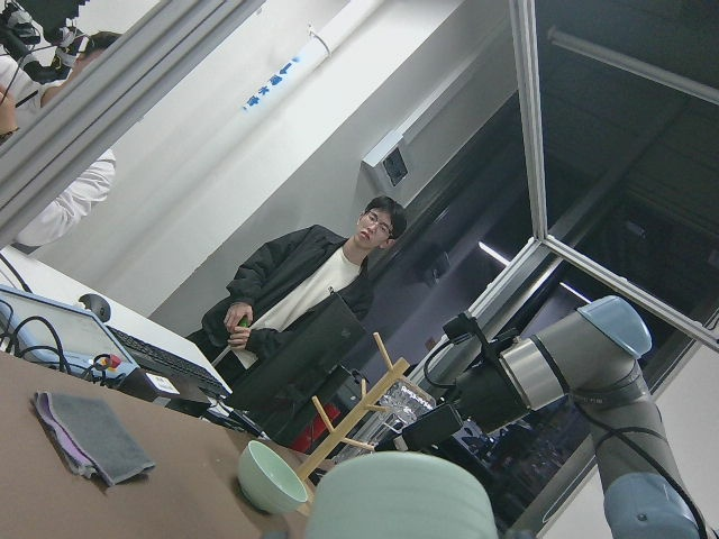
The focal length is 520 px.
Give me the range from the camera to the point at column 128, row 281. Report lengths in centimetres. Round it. 254 centimetres
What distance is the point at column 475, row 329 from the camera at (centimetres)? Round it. 62 centimetres
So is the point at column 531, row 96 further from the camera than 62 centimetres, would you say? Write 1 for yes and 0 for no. 1
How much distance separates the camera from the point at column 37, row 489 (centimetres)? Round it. 48 centimetres
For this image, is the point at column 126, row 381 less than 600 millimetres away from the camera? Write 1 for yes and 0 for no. 0
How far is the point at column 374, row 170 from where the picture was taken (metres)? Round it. 2.85 metres
